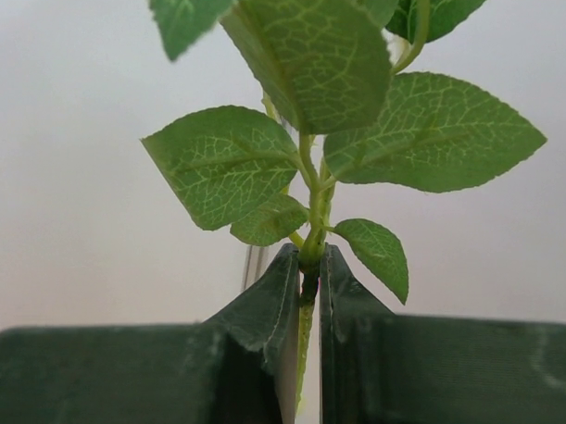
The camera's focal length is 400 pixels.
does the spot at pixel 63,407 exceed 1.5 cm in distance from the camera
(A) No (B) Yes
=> (B) Yes
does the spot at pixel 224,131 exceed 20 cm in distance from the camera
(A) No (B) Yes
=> (A) No
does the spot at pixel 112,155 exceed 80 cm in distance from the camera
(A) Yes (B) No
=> (B) No
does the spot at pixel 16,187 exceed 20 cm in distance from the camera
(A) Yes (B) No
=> (A) Yes
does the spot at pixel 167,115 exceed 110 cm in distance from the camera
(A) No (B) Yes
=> (A) No
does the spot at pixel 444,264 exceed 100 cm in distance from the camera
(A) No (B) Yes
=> (A) No
